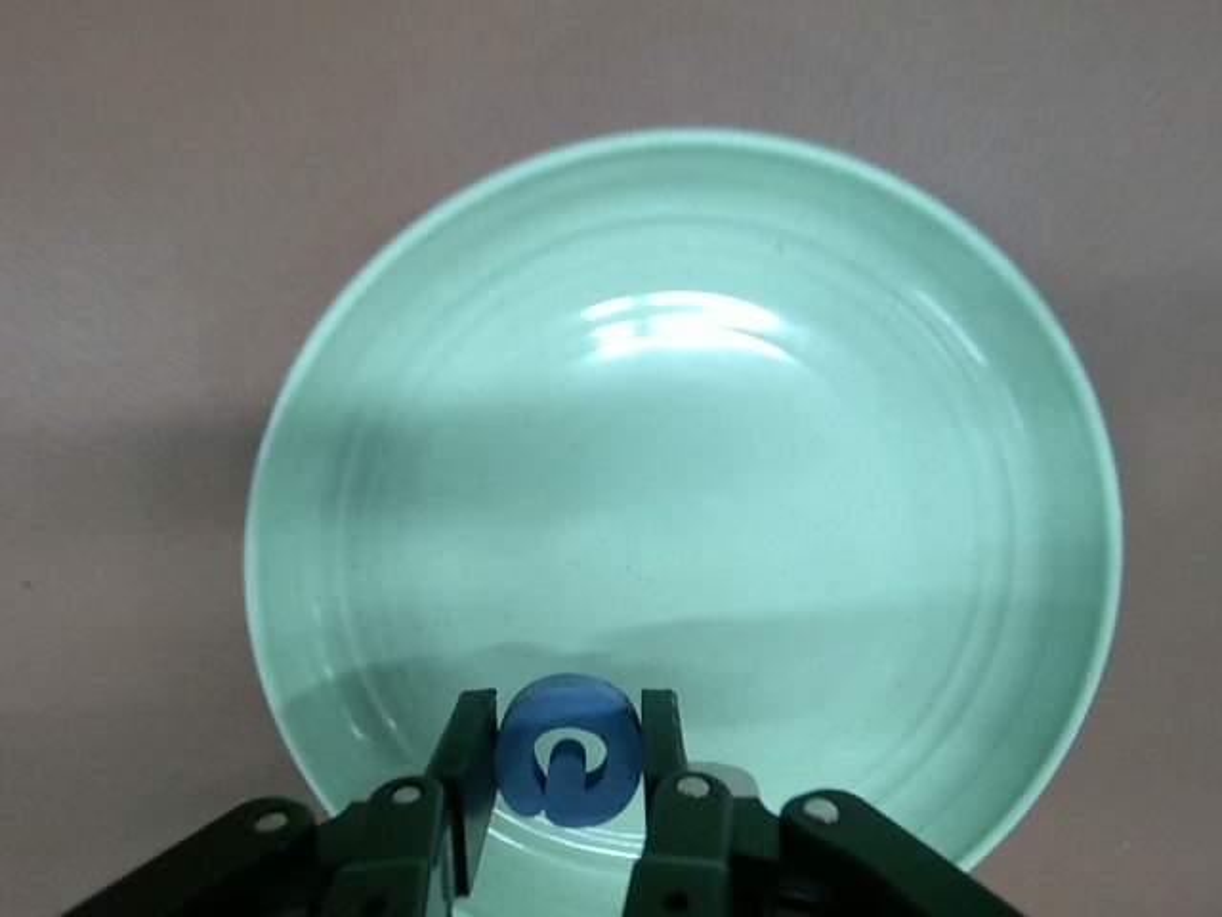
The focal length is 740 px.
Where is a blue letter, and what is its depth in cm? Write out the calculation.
Position in the image: (568, 751)
Edge pixels: (570, 675), (570, 828)
Apparent size = 828 - 675 = 153 px
Real size ~ 3.0 cm
Depth = focal length * real size / apparent size = 740 * 3.0 / 153 = 14.5 cm
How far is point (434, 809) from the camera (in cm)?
11.3
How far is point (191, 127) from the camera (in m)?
0.17
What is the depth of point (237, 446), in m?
0.18
